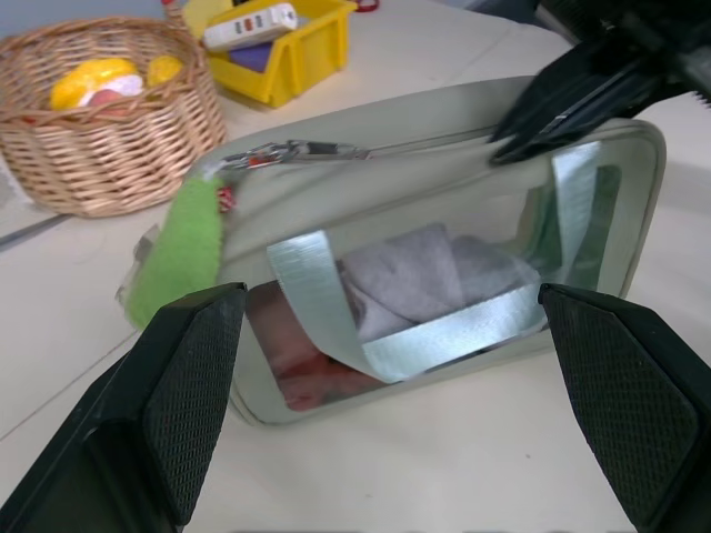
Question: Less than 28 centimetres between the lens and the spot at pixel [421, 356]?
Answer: yes

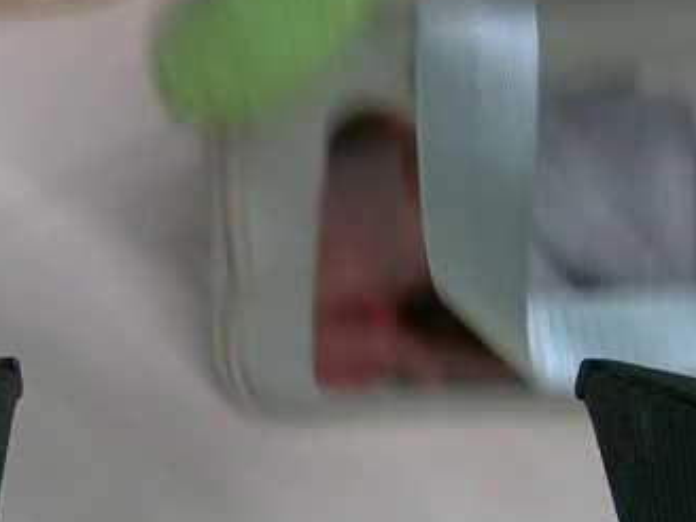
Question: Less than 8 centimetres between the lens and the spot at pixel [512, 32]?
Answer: no

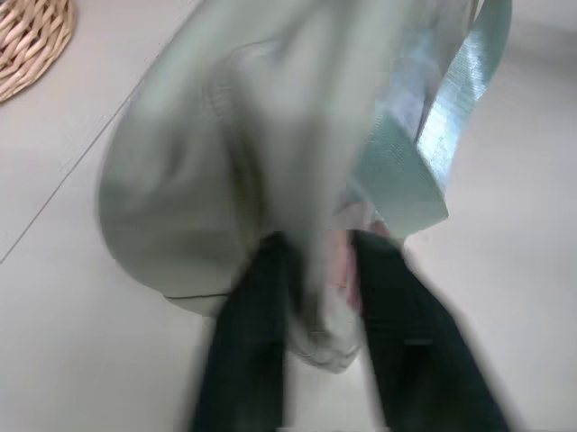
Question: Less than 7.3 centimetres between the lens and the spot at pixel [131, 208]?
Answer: no

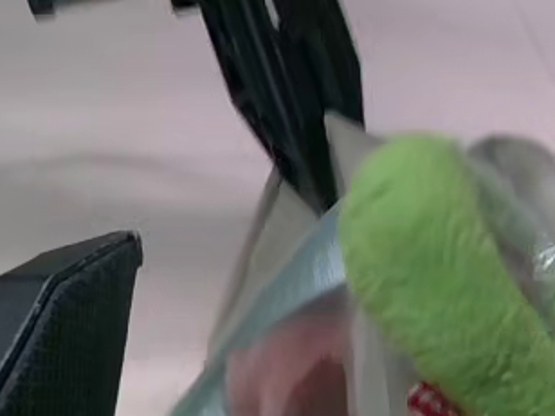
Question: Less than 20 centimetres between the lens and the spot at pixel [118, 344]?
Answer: yes

